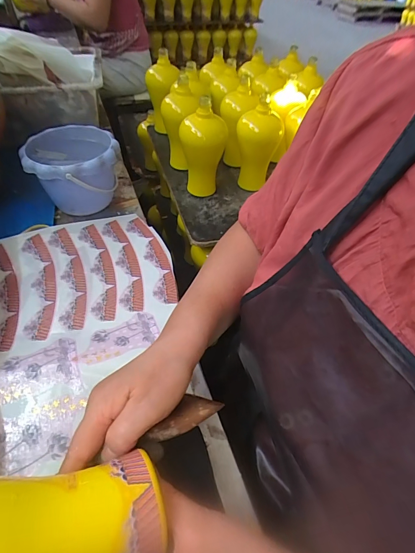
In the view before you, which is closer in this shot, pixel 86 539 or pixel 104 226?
pixel 86 539

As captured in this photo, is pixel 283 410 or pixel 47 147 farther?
pixel 47 147

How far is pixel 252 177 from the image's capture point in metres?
0.79

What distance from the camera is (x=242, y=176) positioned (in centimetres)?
79.8

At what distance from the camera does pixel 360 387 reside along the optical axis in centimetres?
21.5

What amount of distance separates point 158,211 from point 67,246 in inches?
28.76

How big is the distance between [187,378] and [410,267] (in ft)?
0.59

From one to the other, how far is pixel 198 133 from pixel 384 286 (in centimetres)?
56.4

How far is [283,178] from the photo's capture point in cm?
29.0

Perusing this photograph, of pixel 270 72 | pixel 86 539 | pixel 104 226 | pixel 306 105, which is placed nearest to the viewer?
pixel 86 539

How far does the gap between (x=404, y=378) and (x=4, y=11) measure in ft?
5.98

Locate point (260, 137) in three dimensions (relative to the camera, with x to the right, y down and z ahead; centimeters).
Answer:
(11.5, -30.2, 71.5)

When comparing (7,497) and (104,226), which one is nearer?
(7,497)

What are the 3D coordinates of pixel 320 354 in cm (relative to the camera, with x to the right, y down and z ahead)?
(8.2, 5.7, 23.7)

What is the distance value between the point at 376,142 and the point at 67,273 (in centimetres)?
44.7

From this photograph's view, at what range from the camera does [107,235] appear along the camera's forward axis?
56.8cm

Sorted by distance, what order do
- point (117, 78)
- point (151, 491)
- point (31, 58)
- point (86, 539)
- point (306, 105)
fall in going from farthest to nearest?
point (117, 78), point (306, 105), point (31, 58), point (151, 491), point (86, 539)

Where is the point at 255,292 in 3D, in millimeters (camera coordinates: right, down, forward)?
(44, 15, 300)

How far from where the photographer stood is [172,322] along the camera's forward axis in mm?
314

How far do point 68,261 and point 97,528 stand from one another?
40.8 cm

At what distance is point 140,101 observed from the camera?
201.9 centimetres

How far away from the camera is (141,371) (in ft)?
0.86

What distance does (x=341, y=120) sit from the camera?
9.14 inches
